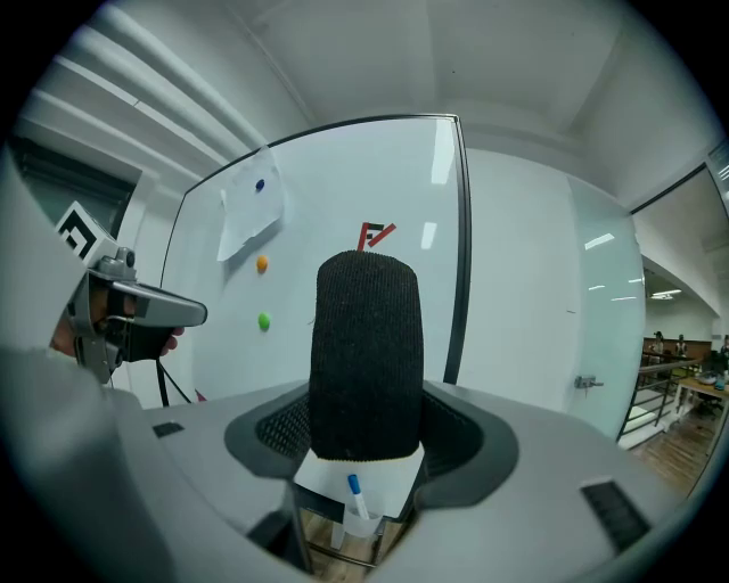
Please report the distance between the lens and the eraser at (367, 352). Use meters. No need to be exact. roughly 0.07 m
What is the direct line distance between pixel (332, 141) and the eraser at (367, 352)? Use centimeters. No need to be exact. roughly 47 cm
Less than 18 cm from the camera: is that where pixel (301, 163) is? nope
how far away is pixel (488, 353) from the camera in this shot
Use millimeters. roughly 789 mm
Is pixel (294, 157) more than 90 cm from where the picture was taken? nope
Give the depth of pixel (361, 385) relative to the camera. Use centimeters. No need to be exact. roughly 6 cm
